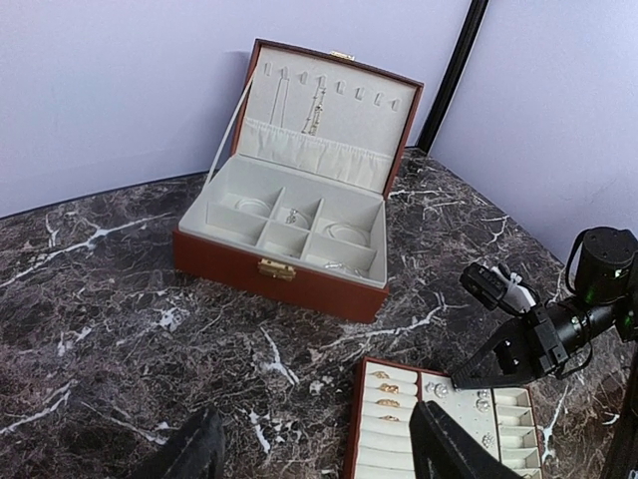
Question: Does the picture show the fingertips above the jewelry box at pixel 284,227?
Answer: No.

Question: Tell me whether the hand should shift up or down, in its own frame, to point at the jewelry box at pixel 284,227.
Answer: In the gripper frame, pointing straight at the jewelry box at pixel 284,227 requires the gripper to move down.

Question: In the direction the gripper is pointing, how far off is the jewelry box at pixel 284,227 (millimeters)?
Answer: In the pointing direction, the distance still to close between the jaws and the jewelry box at pixel 284,227 is 322mm.

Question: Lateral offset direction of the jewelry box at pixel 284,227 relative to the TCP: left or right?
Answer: The jewelry box at pixel 284,227 lies to the gripper's left.

